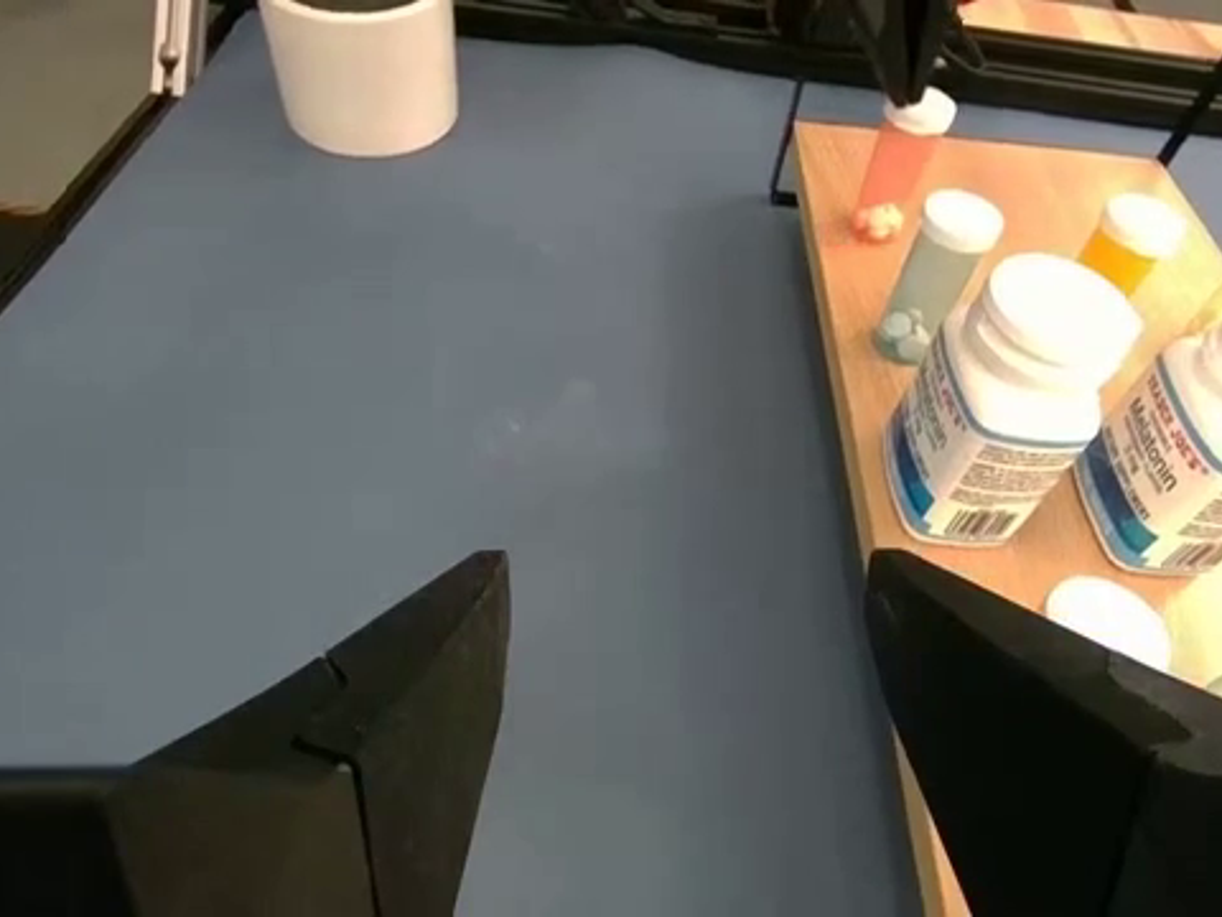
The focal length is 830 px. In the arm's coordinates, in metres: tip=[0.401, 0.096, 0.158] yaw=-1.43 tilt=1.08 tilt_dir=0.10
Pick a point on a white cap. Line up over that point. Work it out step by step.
White cap: at (1090, 607)
Spot straight below the gripper: (628, 897)
Offset right in the picture ≈ 0.096 m
Offset up in the picture ≈ 0.037 m
Picture right, in the arm's axes = (cos(yaw), sin(yaw)) = (cos(-1.43), sin(-1.43)) = (0.140, -0.990)
Picture up, in the arm's axes = (-sin(yaw), cos(yaw)) = (0.990, 0.140)
Move = offset right * picture right + offset up * picture up = 0.096 * (0.140, -0.990) + 0.037 * (0.990, 0.140) = (0.050, -0.090) m
Target = tip + move = (0.401, 0.096) + (0.050, -0.090) = (0.451, 0.006) m
Length of the move = sqrt(0.050^2 + (-0.090)^2) = 0.103 m
Lined up to begin with (within 0.02 m)? 0.103 >= 0.02, so no
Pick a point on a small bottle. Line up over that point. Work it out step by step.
Small bottle: at (961, 220)
Spot straight below the gripper: (628, 897)
Offset right in the picture ≈ 0.102 m
Offset up in the picture ≈ 0.177 m
Picture right, in the arm's axes = (cos(yaw), sin(yaw)) = (cos(-1.43), sin(-1.43)) = (0.140, -0.990)
Picture up, in the arm's axes = (-sin(yaw), cos(yaw)) = (0.990, 0.140)
Move = offset right * picture right + offset up * picture up = 0.102 * (0.140, -0.990) + 0.177 * (0.990, 0.140) = (0.190, -0.076) m
Target = tip + move = (0.401, 0.096) + (0.190, -0.076) = (0.591, 0.020) m
Length of the move = sqrt(0.190^2 + (-0.076)^2) = 0.205 m
Lined up to begin with (within 0.02 m)? 0.205 >= 0.02, so no
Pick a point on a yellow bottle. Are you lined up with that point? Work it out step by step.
Yellow bottle: at (1136, 238)
Spot straight below the gripper: (628, 897)
Offset right in the picture ≈ 0.164 m
Offset up in the picture ≈ 0.178 m
Picture right, in the arm's axes = (cos(yaw), sin(yaw)) = (cos(-1.43), sin(-1.43)) = (0.140, -0.990)
Picture up, in the arm's axes = (-sin(yaw), cos(yaw)) = (0.990, 0.140)
Move = offset right * picture right + offset up * picture up = 0.164 * (0.140, -0.990) + 0.178 * (0.990, 0.140) = (0.199, -0.137) m
Target = tip + move = (0.401, 0.096) + (0.199, -0.137) = (0.600, -0.041) m
Length of the move = sqrt(0.199^2 + (-0.137)^2) = 0.242 m
Lined up (within 0.02 m)? 0.242 >= 0.02, so no
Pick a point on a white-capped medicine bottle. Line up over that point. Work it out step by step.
White-capped medicine bottle: at (1205, 459)
Spot straight below the gripper: (628, 897)
Offset right in the picture ≈ 0.154 m
Offset up in the picture ≈ 0.090 m
Picture right, in the arm's axes = (cos(yaw), sin(yaw)) = (cos(-1.43), sin(-1.43)) = (0.140, -0.990)
Picture up, in the arm's axes = (-sin(yaw), cos(yaw)) = (0.990, 0.140)
Move = offset right * picture right + offset up * picture up = 0.154 * (0.140, -0.990) + 0.090 * (0.990, 0.140) = (0.111, -0.140) m
Target = tip + move = (0.401, 0.096) + (0.111, -0.140) = (0.512, -0.044) m
Length of the move = sqrt(0.111^2 + (-0.140)^2) = 0.179 m
Lined up to begin with (within 0.02 m)? 0.179 >= 0.02, so no
